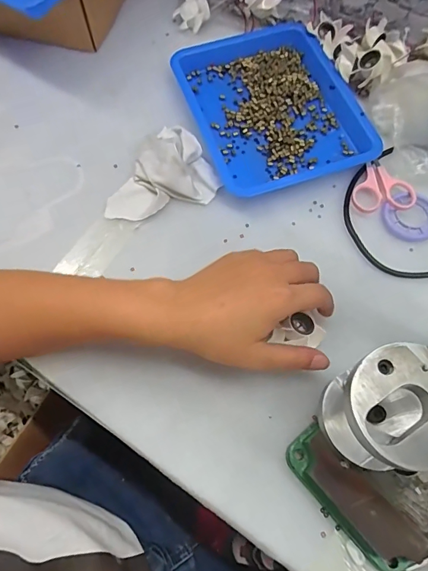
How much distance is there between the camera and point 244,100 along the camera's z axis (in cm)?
48.6

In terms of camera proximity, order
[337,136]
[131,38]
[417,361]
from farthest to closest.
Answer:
1. [131,38]
2. [337,136]
3. [417,361]

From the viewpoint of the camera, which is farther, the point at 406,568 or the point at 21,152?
the point at 21,152

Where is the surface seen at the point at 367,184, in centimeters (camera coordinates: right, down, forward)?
(16.0, -10.4, 43.5)

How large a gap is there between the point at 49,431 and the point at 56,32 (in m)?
0.570

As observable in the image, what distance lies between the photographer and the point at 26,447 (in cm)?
61.4

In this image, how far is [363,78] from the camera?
46.9 centimetres

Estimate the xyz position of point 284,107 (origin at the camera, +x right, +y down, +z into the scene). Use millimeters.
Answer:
(81, -204, 482)

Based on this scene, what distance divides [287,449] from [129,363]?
155mm

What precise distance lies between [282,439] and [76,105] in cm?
43.5

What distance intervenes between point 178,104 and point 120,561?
0.478 metres

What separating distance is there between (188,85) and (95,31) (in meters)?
0.254

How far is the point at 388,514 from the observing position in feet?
0.967

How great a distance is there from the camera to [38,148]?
1.522 feet

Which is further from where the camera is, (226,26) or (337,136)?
(226,26)

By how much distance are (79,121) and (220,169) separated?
17.8cm

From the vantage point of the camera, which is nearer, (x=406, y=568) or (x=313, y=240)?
(x=406, y=568)

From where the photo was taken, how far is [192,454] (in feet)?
1.097

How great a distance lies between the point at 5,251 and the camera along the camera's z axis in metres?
0.414

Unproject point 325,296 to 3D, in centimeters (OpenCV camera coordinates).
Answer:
(9.5, 1.0, 34.9)

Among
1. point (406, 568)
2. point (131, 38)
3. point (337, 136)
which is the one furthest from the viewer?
point (131, 38)

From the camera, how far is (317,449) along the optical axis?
0.313 m

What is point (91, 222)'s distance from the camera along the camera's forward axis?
428 mm
